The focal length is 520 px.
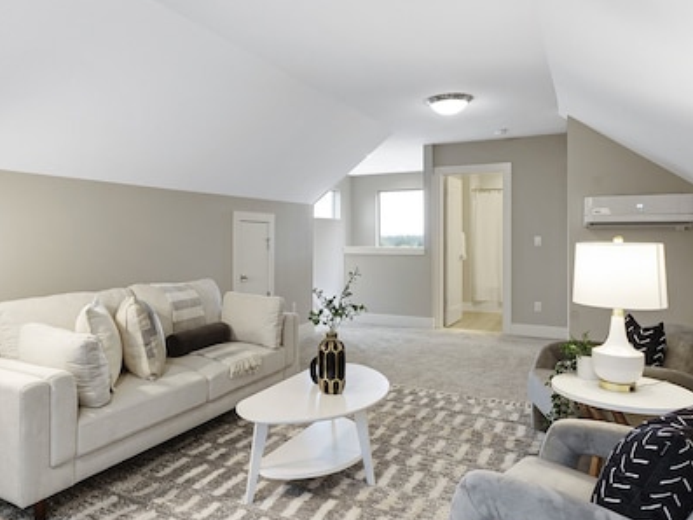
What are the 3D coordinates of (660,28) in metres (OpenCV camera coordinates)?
(1.22, -0.91, 2.14)

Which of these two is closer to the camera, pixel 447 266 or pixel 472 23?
pixel 472 23

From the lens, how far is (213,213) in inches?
196

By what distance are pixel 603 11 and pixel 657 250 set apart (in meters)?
1.03

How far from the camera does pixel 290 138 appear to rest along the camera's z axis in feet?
16.1

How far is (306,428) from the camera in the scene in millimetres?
3232

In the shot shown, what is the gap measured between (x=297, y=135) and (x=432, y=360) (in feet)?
8.52

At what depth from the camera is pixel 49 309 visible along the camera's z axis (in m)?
2.89

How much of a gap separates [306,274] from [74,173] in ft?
11.4

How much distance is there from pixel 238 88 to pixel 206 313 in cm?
168

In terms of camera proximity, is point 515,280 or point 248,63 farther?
point 515,280

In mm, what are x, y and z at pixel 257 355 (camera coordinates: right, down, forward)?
(-618, 645, 3558)

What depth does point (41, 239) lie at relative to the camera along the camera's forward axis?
3299 mm

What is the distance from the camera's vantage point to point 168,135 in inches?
148

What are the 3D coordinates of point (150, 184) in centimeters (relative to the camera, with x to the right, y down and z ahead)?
(-162, -63, 418)

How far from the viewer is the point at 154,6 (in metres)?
2.66

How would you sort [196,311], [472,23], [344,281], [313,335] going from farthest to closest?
[344,281]
[313,335]
[196,311]
[472,23]

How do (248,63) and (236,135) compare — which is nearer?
(248,63)

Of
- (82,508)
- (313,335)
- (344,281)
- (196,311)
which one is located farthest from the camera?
(344,281)

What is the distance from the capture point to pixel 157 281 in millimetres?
4323

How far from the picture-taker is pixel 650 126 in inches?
147

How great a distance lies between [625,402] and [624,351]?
0.22 meters

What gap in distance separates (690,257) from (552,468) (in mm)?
3899
